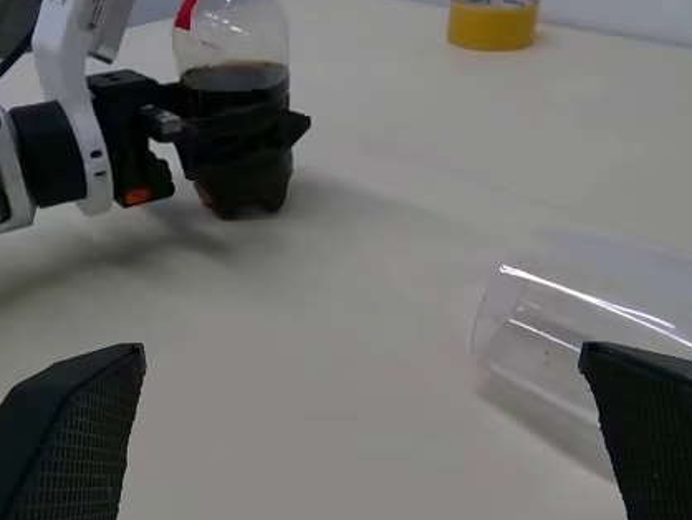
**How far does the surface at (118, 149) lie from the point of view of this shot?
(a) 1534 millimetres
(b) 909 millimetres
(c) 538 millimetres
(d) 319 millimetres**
d

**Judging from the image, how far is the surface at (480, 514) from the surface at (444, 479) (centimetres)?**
1.8 centimetres

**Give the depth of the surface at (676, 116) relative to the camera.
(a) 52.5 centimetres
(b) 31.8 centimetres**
a

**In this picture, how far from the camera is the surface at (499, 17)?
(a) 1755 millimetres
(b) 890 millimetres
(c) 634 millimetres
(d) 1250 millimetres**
c

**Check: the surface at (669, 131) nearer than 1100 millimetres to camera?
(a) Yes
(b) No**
a

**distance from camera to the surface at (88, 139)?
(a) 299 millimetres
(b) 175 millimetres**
a

